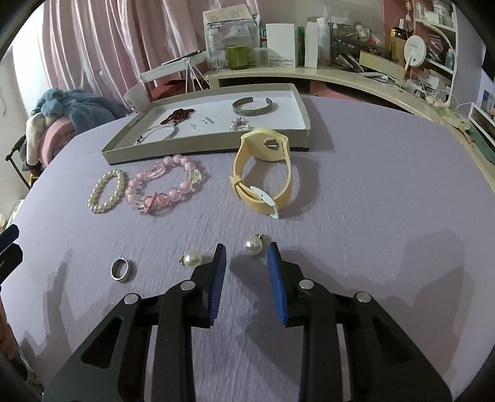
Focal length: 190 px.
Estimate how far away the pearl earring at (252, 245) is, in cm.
14.2
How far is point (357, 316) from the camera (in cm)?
5.6
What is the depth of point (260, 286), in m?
0.12
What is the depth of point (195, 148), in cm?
21.0
